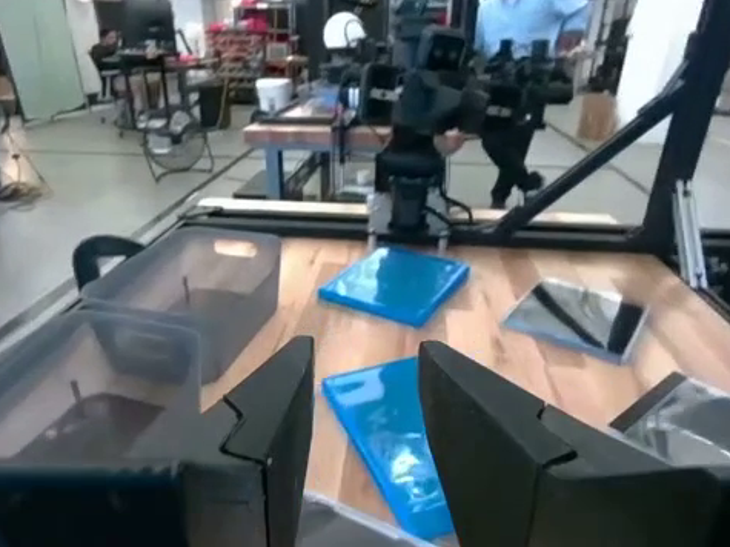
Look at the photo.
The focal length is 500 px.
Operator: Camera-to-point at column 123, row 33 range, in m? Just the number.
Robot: 4.599
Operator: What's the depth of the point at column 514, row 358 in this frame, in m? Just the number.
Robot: 0.516
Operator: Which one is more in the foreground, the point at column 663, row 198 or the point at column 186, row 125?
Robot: point at column 663, row 198
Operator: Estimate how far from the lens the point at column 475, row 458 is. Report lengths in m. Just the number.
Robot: 0.079
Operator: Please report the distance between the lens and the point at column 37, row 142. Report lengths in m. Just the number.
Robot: 4.864
